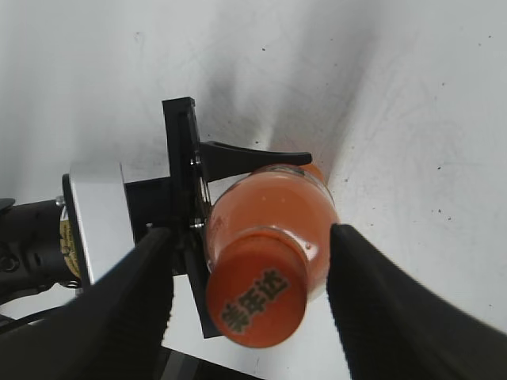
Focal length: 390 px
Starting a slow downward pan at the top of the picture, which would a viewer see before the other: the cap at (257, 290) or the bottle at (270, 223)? the bottle
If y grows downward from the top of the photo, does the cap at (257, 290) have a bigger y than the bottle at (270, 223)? yes
